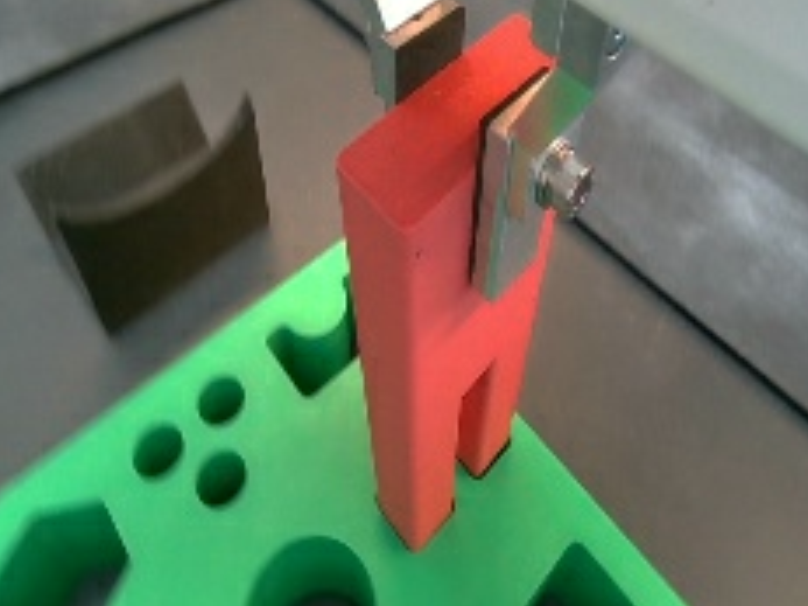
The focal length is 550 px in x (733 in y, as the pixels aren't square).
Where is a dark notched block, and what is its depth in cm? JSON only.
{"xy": [141, 204], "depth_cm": 30.8}
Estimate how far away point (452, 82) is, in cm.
13.0
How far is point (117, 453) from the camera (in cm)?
24.4
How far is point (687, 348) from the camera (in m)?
0.36
